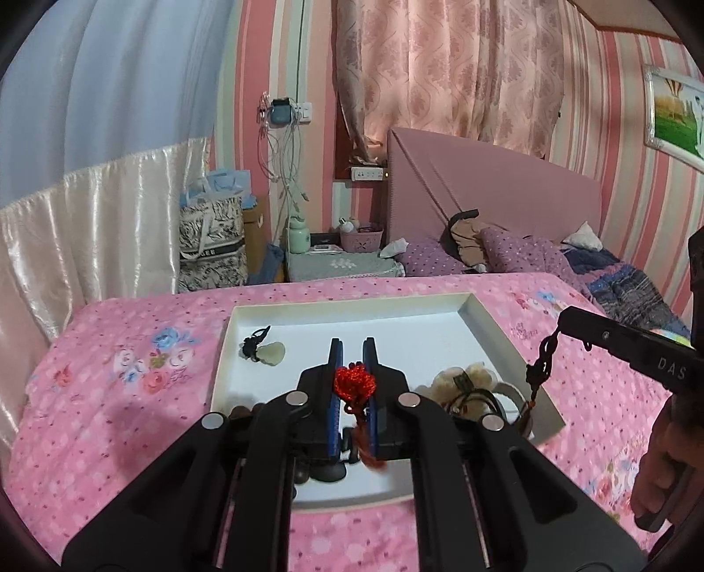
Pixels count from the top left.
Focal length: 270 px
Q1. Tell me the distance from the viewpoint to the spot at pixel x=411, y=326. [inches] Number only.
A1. 13.5

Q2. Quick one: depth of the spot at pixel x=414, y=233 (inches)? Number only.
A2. 46.8

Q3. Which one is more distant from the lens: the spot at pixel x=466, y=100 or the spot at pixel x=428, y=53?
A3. spot at pixel x=466, y=100

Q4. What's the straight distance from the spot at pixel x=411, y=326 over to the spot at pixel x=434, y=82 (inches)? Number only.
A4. 45.6

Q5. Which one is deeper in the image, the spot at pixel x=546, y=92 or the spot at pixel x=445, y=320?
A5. spot at pixel x=546, y=92

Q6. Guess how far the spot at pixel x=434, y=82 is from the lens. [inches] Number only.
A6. 37.0

